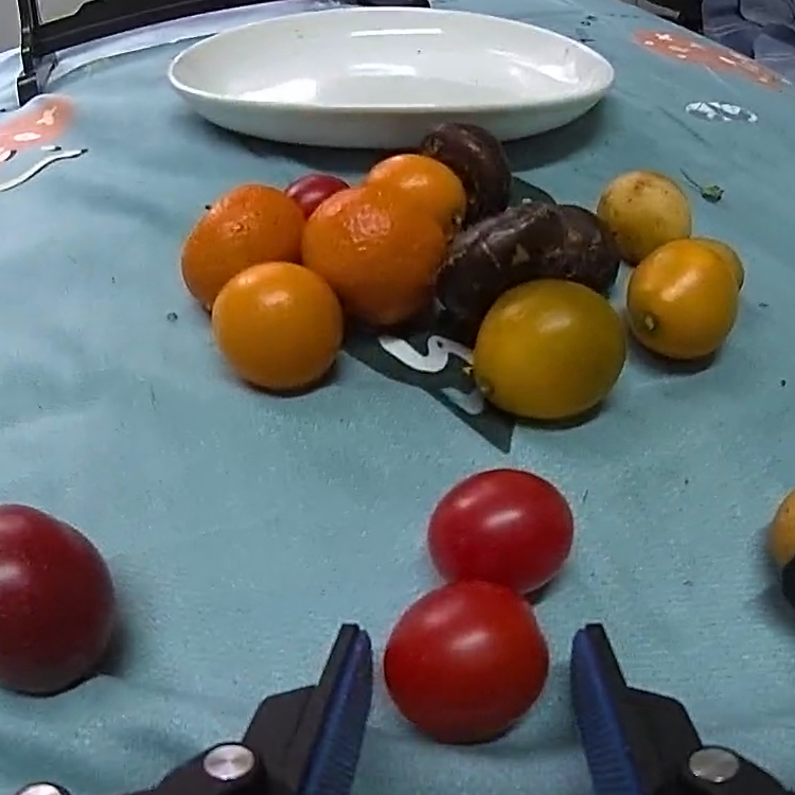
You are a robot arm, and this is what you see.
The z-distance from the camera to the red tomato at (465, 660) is 111 millimetres.
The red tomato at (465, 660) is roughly 31 millimetres across.
